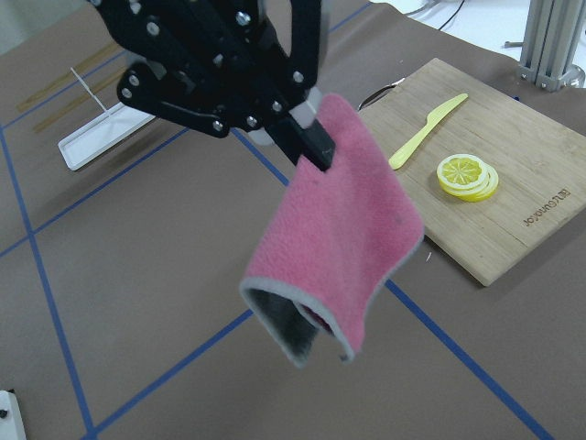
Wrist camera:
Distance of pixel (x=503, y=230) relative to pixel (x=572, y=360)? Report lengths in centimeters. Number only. 15.4
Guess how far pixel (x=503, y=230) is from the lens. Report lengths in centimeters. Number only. 50.0
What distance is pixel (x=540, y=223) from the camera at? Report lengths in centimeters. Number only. 49.2
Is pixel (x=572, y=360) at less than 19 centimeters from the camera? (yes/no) No
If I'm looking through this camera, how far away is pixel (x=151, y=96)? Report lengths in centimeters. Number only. 22.4
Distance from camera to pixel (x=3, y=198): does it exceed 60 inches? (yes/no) No
